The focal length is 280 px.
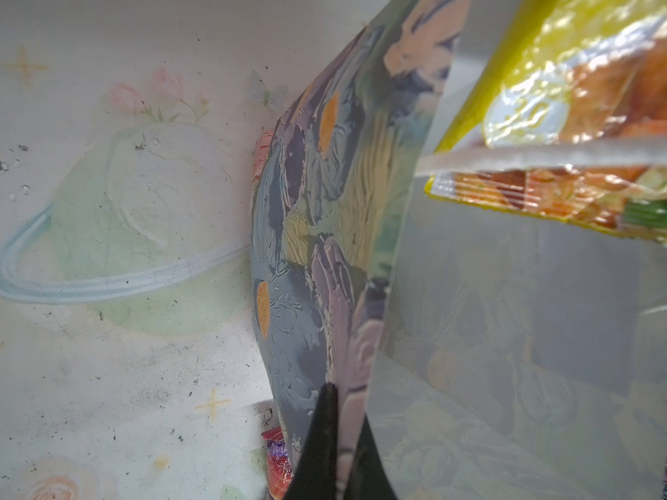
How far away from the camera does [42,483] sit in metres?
0.252

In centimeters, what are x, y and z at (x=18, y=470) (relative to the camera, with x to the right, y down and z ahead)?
(-26.2, 17.3, 24.7)

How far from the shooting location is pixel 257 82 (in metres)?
0.290

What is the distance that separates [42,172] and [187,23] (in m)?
0.177

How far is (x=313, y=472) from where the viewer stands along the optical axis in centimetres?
6.3

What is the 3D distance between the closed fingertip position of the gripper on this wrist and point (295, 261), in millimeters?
63

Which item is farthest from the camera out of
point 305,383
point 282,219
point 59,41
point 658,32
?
point 59,41

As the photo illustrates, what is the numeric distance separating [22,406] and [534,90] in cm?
39.2

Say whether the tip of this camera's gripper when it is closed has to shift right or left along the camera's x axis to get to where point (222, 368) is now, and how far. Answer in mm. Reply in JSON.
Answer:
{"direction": "left", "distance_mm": 118}

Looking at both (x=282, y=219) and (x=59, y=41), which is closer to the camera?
(x=282, y=219)

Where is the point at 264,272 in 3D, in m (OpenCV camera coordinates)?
(-0.045, 0.014, 0.189)

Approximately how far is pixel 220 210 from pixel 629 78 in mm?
289

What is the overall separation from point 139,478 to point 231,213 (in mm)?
251

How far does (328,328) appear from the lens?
0.329 feet

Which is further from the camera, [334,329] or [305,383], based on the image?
[305,383]

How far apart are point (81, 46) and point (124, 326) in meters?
0.230

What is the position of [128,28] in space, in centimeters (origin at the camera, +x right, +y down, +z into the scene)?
(-18.2, -18.5, 25.2)

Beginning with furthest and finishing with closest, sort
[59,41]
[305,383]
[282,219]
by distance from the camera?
[59,41], [282,219], [305,383]

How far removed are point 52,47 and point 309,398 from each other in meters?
0.331

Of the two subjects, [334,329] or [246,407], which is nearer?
[334,329]

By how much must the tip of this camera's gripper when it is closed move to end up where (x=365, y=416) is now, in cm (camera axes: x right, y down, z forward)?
(0.5, -0.8, -2.3)

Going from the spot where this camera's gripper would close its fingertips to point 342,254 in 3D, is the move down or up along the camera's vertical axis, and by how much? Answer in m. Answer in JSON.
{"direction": "up", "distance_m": 0.047}

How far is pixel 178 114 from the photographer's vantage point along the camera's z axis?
0.269 meters

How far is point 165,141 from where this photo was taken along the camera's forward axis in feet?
0.875

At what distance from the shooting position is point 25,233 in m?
0.238

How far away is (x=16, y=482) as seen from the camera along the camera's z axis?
24.6cm

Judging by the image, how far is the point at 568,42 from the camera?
0.066 metres
